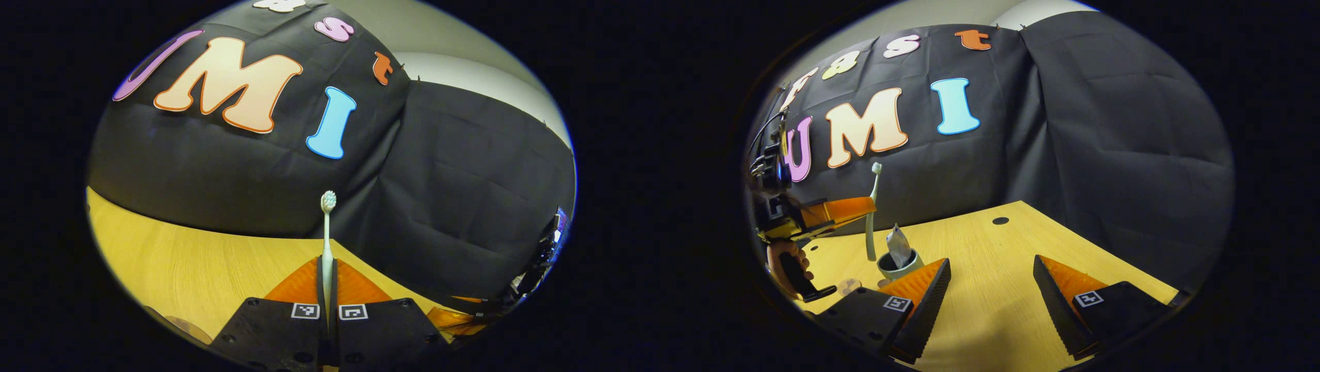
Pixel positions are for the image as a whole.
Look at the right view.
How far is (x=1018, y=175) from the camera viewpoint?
690 millimetres

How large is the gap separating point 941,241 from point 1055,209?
543 millimetres

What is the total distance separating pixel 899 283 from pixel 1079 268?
27.9 cm

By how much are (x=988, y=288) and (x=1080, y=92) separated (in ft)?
2.465

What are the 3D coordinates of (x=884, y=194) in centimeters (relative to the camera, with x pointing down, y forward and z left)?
(1.8, 53.5, 40.2)

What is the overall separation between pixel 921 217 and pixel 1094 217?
69.7cm

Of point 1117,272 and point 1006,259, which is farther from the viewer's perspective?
point 1006,259

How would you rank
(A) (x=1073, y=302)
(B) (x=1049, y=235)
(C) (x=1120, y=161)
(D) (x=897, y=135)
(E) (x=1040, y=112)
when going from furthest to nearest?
1. (E) (x=1040, y=112)
2. (D) (x=897, y=135)
3. (C) (x=1120, y=161)
4. (B) (x=1049, y=235)
5. (A) (x=1073, y=302)

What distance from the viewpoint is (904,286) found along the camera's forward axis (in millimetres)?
88

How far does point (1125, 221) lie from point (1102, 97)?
51.2cm

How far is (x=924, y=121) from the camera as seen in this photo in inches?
21.44

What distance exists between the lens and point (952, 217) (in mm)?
581

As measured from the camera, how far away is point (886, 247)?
401 millimetres

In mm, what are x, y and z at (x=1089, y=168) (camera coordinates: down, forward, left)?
(-97, 553, -383)

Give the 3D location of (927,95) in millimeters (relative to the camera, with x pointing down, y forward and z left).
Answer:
(-431, 525, 245)

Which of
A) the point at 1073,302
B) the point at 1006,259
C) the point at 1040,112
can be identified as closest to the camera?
the point at 1073,302

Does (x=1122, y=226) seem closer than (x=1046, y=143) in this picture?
Yes

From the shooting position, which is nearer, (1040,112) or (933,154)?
(933,154)

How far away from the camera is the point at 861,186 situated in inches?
19.69

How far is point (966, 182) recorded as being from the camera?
626 millimetres

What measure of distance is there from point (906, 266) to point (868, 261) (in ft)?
0.840

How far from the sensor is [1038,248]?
1.074 ft

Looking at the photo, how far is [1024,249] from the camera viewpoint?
33.6cm
